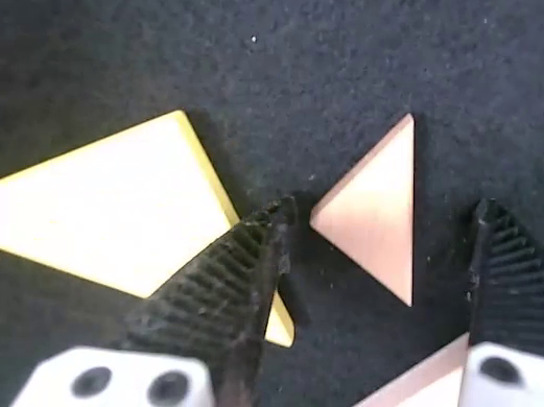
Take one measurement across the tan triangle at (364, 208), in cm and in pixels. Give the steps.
Physical span ≈ 2.6 cm
Edges: (314, 208), (413, 209)
Span in pixels = √((413 - 314)² + (209 - 208)²) = 99 px
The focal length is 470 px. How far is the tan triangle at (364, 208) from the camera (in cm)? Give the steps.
Depth = focal length × physical span / span in pixels = 470 × 2.6 / 99 = 12.3 cm
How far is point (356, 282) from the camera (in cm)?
13.7
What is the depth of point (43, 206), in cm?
12.3
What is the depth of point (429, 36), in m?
0.11
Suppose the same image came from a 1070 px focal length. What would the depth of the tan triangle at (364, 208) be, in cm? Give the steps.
Depth = focal length × physical span / span in pixels = 1070 × 2.6 / 99 = 28.1 cm
